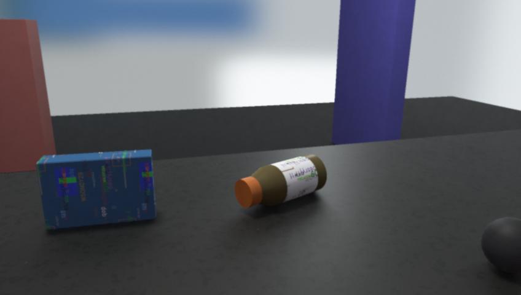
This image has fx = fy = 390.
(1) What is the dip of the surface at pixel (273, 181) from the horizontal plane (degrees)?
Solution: 56
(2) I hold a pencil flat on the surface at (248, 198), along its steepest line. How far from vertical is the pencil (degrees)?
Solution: 0
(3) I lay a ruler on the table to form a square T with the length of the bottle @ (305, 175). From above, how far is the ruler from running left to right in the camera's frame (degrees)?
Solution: 51
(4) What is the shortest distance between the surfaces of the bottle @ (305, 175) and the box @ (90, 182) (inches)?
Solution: 3.2
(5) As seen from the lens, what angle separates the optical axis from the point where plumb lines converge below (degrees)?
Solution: 73
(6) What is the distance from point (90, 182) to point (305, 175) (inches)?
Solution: 8.6
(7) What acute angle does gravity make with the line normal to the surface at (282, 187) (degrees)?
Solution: 78
